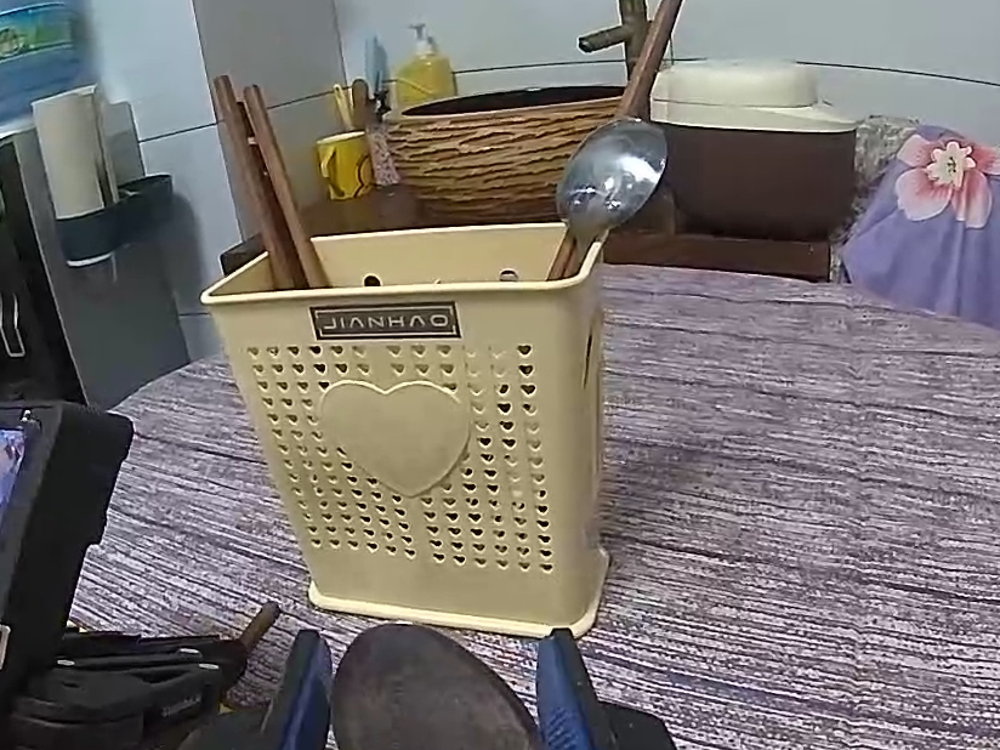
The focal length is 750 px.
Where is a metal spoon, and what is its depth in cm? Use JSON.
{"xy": [617, 168], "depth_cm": 24.0}
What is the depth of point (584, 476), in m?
0.264
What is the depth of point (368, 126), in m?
1.208
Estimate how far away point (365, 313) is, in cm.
24.3
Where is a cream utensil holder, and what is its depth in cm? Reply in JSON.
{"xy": [421, 398], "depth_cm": 25.5}
